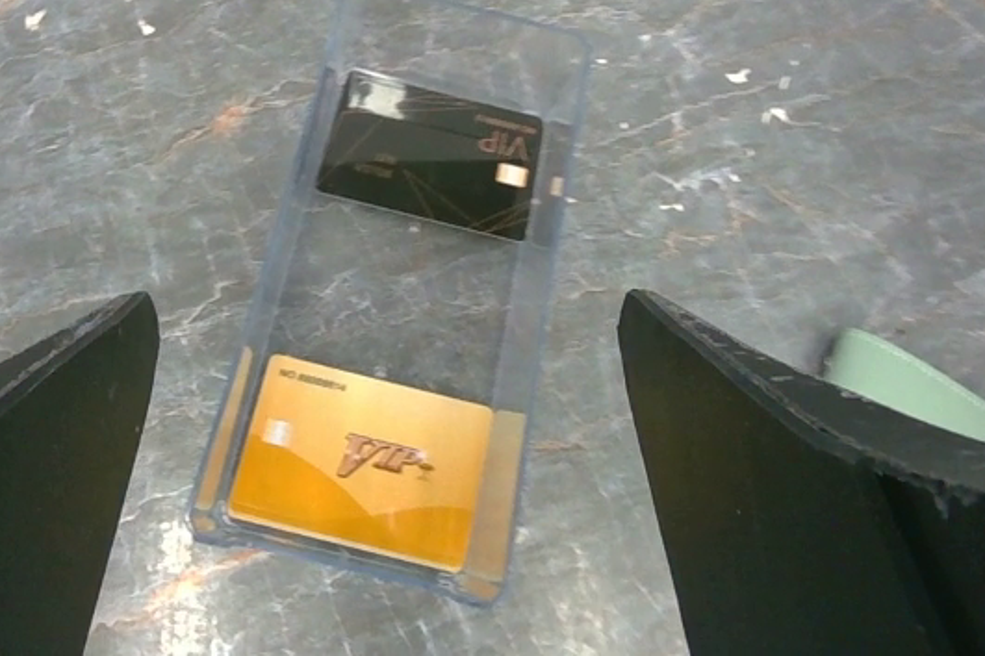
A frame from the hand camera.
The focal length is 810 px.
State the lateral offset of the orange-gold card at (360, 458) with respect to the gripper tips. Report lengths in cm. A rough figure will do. About 1 cm to the left, I think.
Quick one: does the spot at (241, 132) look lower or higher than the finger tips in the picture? In the picture, the spot at (241, 132) appears higher than the finger tips.
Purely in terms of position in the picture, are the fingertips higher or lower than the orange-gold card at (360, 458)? The fingertips are higher in the picture.
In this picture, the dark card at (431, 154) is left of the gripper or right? The dark card at (431, 154)? right.
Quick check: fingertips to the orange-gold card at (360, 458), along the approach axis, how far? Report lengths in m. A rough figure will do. Something like 0.04 m.
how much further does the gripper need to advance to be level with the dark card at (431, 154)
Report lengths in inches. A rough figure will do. The dark card at (431, 154) is 6 in ahead.
